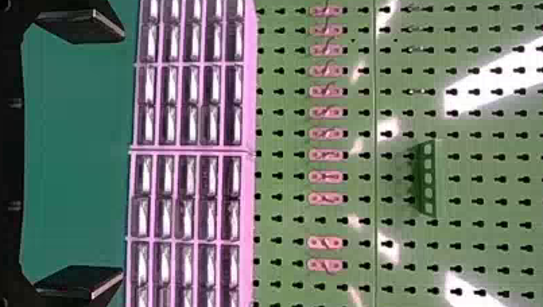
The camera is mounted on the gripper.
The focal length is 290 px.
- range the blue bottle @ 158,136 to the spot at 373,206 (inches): No blue bottle in view.
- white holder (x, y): Not in frame.
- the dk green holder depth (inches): 24.8
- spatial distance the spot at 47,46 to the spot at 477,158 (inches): 32.5
